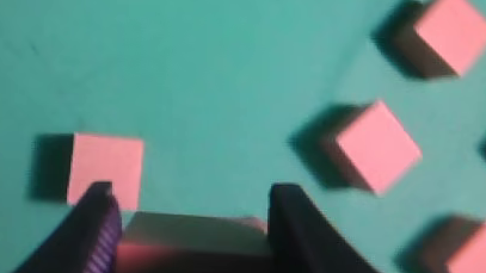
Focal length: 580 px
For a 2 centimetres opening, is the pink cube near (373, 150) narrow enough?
No

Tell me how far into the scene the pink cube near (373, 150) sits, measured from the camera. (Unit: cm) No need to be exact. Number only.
27

